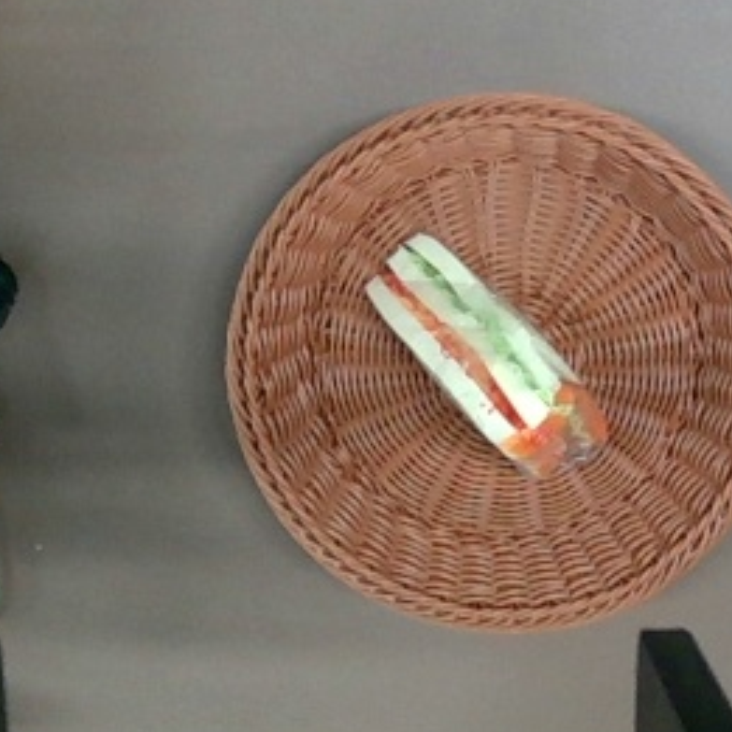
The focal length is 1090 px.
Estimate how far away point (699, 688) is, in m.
0.128
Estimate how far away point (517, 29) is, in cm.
58.8
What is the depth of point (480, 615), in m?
0.605
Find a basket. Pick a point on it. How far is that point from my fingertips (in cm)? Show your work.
Where the fingertips would meet: pixel (378, 637), depth ≈ 16.3 cm
Basket: pixel (312, 444), depth ≈ 61.5 cm
Forward = object depth - fingertip depth = 61.5 - 16.3 = 45.2 cm
Right of the fingertips ≈ -7.0 cm
Down from the fingertips ≈ 3.5 cm
Total distance = sqrt(forward^2 + right^2 + down^2) = sqrt(45.2^2 + (-7.0)^2 + 3.5^2) = 45.9 cm
